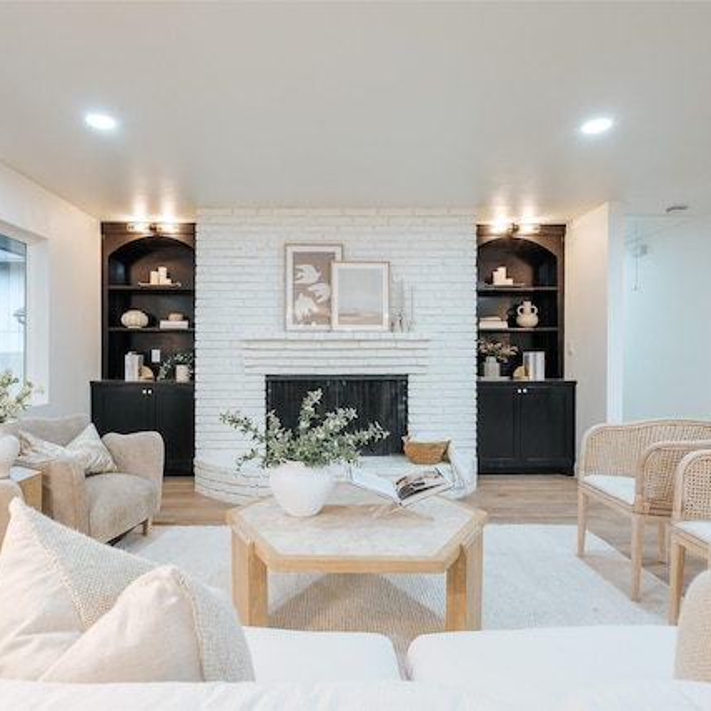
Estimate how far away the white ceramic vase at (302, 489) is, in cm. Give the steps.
Edge pixels: (268, 480), (335, 480)
Actual span: about 28.2 cm
Span in pixels = 335 - 268 = 67 px
Focal length: about 500 px
Depth = focal length * actual span / span in pixels = 500 * 28.2 / 67 = 210.4 cm
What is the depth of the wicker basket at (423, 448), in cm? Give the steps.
Edge pixels: (403, 449), (449, 453)
Actual span: about 37.0 cm
Span in pixels = sqrt((449 - 403)^2 + (453 - 449)^2) = 46 px
Depth = focal length * actual span / span in pixels = 500 * 37.0 / 46 = 402.2 cm
